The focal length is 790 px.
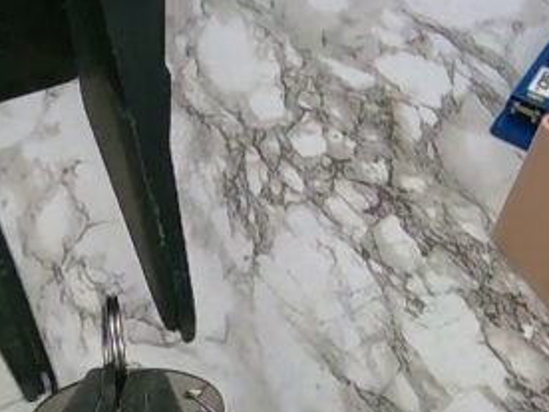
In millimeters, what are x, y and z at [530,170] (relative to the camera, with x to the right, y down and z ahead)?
(127, -17, 418)

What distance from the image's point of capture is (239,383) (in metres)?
0.393

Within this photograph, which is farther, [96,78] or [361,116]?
[361,116]

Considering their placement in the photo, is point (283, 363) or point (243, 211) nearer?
point (283, 363)

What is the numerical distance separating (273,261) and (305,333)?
0.049m

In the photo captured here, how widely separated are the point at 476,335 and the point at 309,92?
201 millimetres

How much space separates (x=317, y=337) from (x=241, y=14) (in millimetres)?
275

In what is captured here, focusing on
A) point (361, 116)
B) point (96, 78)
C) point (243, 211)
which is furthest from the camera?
point (361, 116)

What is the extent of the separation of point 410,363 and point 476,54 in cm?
25.4

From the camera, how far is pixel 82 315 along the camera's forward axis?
0.412 meters

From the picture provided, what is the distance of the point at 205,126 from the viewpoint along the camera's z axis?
0.512 metres

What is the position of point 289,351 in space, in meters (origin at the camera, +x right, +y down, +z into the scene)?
(0.007, 0.076, 0.407)

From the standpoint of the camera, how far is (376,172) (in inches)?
19.46

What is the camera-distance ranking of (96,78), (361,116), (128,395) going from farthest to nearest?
(361,116) → (96,78) → (128,395)

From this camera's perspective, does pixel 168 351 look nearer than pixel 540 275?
Yes

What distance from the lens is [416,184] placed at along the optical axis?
1.608ft

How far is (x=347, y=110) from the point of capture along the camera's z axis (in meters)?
0.529

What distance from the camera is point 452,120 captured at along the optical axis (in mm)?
527

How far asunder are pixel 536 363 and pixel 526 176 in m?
0.095

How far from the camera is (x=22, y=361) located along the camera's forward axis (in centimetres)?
13.7

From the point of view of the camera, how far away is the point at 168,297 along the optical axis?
0.493 ft

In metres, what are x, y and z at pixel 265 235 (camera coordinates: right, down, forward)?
(-0.006, 0.018, 0.456)

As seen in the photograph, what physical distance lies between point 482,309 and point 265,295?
0.115m
